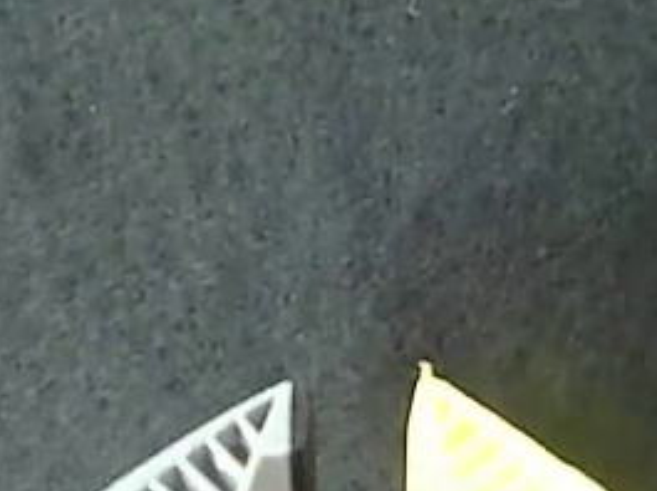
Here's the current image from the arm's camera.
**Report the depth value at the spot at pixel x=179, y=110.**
Approximately 5.8 in.

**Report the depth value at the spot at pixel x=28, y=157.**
Approximately 6.1 in.

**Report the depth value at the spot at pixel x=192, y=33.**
Approximately 5.8 in.

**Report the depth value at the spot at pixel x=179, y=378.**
Approximately 5.8 in.

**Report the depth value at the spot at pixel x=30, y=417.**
Approximately 6.1 in.

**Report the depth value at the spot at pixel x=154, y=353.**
Approximately 5.8 in.

